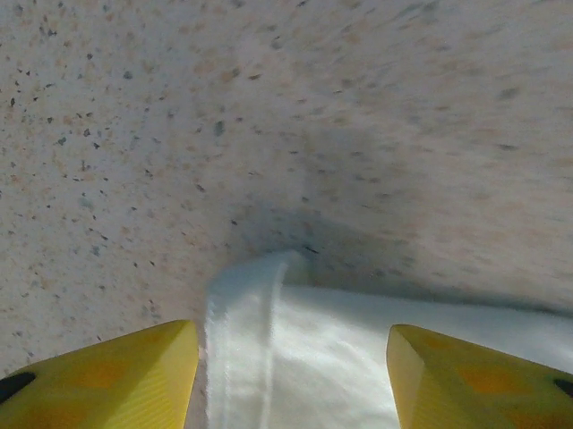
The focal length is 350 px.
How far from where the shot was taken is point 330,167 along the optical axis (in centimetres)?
12.0

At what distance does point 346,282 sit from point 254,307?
0.034 meters

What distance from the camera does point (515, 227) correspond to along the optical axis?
11.5cm

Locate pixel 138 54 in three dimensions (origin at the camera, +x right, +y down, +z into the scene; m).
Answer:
(-0.052, -0.056, 0.122)

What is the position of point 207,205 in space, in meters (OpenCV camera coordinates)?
(-0.029, -0.003, 0.127)

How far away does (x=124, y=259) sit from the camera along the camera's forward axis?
13.5 cm

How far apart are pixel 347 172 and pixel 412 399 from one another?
7.0cm

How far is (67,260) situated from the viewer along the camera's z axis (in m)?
0.138

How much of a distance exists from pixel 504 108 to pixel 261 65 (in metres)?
0.080

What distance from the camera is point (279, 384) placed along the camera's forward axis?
0.440ft

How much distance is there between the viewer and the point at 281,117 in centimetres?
11.9

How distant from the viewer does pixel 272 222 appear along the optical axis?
0.411 feet

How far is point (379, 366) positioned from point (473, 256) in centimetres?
5.1

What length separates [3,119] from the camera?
0.432ft

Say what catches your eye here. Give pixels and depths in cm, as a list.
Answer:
- shirt [269,357]: 13.1 cm
